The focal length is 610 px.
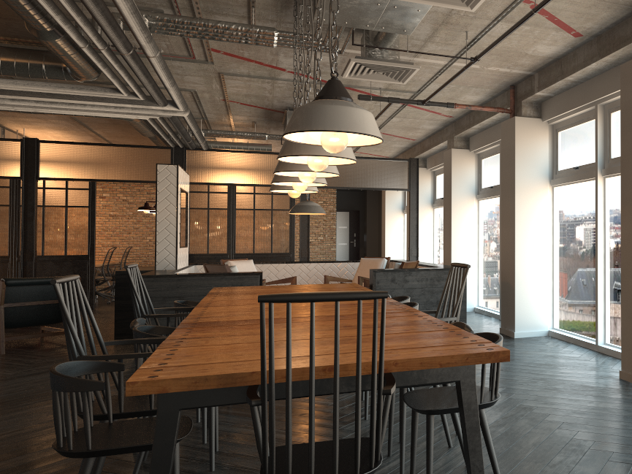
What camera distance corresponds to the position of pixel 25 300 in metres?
8.03

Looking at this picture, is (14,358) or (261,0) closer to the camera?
(261,0)

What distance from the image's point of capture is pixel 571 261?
6566 mm

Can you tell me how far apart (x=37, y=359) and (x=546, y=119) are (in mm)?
5884

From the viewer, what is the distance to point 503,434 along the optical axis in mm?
3544

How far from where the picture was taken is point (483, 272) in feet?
31.5

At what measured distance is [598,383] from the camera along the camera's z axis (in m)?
4.51

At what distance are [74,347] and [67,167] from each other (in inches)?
350

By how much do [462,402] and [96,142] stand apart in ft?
41.7

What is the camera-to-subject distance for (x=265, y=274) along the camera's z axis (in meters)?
10.8

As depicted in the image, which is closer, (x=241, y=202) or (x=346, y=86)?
(x=346, y=86)

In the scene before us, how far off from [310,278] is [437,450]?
24.5 ft

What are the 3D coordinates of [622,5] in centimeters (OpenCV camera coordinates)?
(237, -189, 442)

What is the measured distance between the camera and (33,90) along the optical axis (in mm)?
7539

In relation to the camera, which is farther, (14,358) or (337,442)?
(14,358)

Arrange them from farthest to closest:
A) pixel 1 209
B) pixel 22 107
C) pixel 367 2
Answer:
pixel 1 209
pixel 22 107
pixel 367 2

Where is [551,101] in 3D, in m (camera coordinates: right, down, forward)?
(2.67, -1.62, 6.75)

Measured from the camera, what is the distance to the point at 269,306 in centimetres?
185

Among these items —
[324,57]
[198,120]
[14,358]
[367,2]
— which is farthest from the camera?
[198,120]

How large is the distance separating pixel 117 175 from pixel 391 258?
641 centimetres

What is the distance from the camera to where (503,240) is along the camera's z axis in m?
7.34

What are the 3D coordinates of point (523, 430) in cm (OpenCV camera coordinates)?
(123, 120, 357)

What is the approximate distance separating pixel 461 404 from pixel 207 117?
8.95 meters
